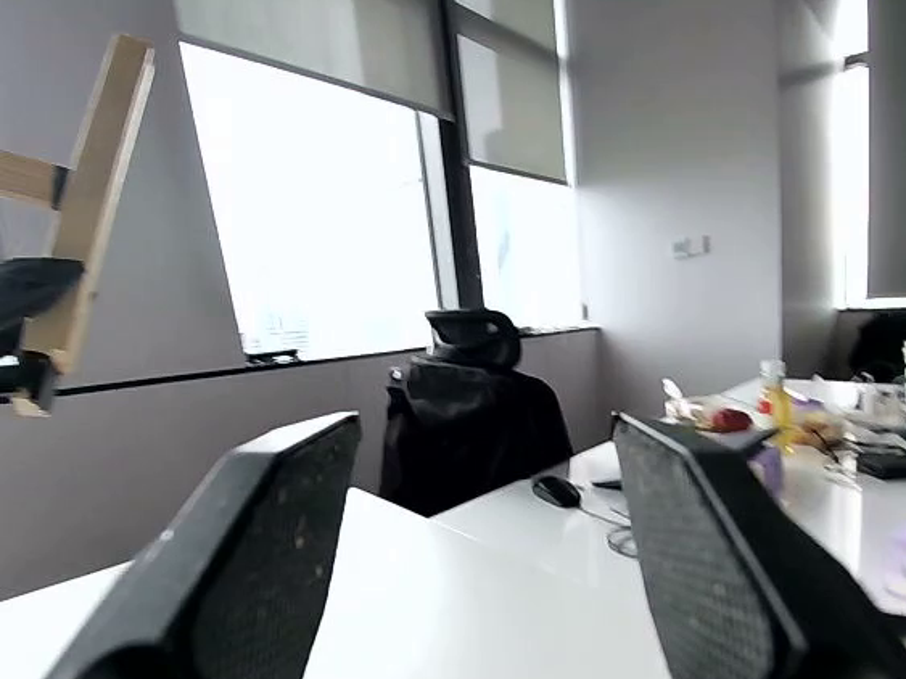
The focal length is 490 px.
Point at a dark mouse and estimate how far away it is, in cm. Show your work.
Pixel: (552, 489)
Endpoints: (534, 479), (580, 502)
Size in pixels = √((580 − 534)² + (502 − 479)²) = 51 px
True size ≈ 9.7 cm
Depth = focal length × true size ÷ size in pixels = 490 × 9.7 ÷ 51 = 93.2 cm
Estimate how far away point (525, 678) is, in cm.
46.3
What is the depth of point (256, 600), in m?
0.066
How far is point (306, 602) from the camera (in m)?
0.079
